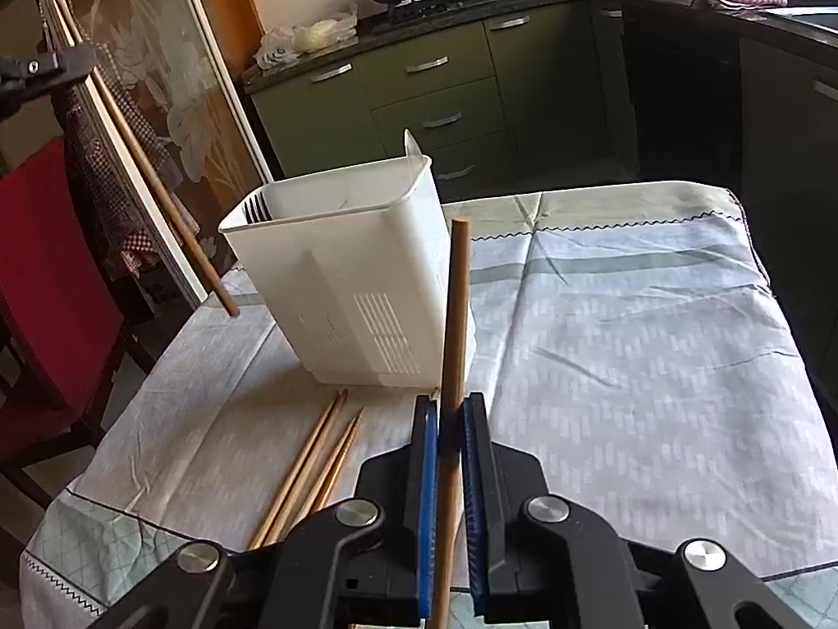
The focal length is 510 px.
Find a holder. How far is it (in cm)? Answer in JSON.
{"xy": [347, 277], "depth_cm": 31.1}
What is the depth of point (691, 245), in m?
0.415
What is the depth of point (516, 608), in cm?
6.6
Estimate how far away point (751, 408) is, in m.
0.273
